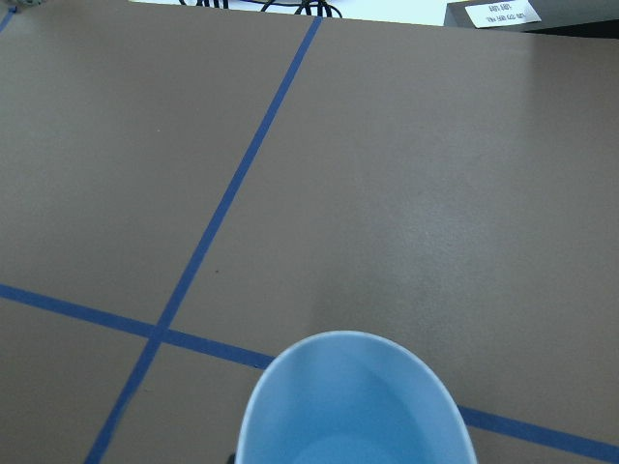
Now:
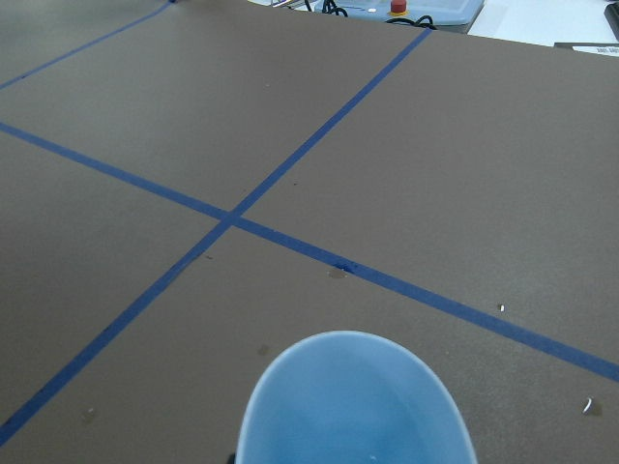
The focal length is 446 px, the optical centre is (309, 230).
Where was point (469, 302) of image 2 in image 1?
hidden
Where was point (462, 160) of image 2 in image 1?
[380, 205]
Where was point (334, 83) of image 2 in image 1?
[230, 115]
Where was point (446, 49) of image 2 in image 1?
[340, 46]
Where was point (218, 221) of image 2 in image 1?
[145, 340]
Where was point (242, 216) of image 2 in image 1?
[170, 327]
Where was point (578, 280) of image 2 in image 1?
[506, 338]
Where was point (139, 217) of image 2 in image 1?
[57, 353]
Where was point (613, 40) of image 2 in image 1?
out of view
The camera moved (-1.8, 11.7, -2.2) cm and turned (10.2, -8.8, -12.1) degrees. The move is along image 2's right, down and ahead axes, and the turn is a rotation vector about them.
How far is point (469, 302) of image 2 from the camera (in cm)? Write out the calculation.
Same point in image 1: hidden, so can't triangulate
Depth by eye ≈ 26.5 cm
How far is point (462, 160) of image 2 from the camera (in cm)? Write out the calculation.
Same point in image 1: (380, 205)
Lens distortion: small
With the camera's turn undone = (380, 205) rotated by (-10.2, 8.8, 12.1) degrees = (449, 309)
Disparity in y = 309 − 160 = 149 px
Pixels from centre = 309 − 230 = 79 px
Depth = (focal length × move down − pixels from centre × move ahead) / disparity = (446 × 11.7 − 79 × (-2.2)) / 149 = (5218.2 − (-173.8)) / 149 = 5392 / 149 = 36.2 cm
